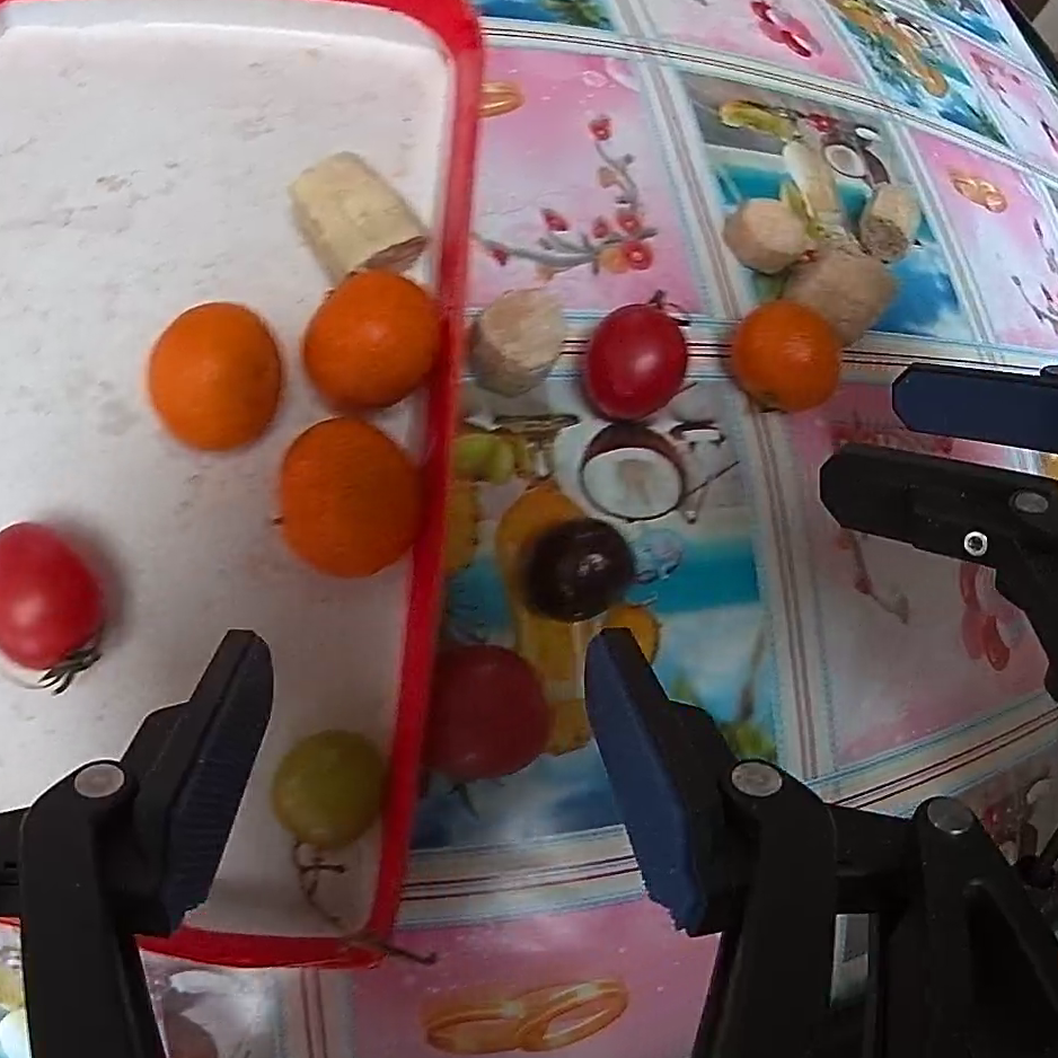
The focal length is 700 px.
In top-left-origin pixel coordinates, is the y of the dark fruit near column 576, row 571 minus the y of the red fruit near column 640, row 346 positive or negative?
positive

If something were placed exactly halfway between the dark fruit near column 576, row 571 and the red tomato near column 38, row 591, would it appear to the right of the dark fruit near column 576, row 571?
no

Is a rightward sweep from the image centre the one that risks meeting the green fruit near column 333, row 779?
no

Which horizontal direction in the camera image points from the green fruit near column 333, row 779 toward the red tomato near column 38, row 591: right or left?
left

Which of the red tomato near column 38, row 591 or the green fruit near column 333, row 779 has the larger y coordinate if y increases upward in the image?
the red tomato

